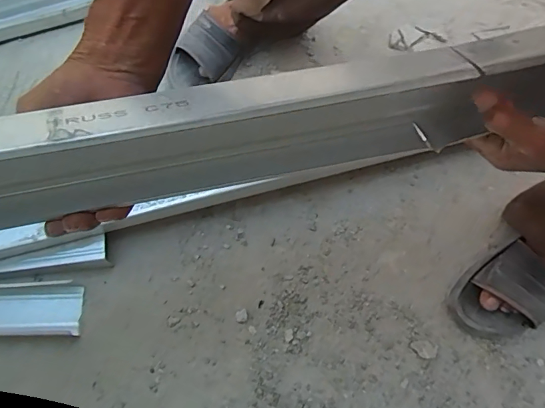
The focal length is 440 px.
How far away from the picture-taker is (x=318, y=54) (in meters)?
0.84

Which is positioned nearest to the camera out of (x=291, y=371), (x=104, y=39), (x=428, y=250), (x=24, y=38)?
(x=104, y=39)

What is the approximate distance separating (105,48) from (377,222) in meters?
0.54

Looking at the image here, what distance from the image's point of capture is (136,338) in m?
0.66

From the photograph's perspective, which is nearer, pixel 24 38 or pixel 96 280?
pixel 96 280

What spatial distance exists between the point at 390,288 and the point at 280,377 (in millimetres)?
216

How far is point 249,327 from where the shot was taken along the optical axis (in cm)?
66.8

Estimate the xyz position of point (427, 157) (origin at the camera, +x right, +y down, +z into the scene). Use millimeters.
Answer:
(259, -79, 766)

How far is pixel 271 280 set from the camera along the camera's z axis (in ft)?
2.28

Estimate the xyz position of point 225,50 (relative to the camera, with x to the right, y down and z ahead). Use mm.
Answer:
(-83, -272, 774)

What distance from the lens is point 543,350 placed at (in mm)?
668

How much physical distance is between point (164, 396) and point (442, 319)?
424 millimetres

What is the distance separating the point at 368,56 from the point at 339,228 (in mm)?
345

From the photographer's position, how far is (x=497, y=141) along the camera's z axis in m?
0.39

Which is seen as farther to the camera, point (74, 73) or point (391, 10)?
point (391, 10)

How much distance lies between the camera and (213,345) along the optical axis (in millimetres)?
657

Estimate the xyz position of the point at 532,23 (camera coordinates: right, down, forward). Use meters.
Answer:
(0.492, -0.344, 0.884)

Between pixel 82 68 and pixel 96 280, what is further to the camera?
pixel 96 280

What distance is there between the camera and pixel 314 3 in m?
0.66

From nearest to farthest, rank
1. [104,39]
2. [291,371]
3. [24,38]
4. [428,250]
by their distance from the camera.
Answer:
[104,39] → [291,371] → [428,250] → [24,38]

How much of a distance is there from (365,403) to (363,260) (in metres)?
0.21

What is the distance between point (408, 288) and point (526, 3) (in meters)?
0.62

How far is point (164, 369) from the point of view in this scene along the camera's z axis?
0.64 metres
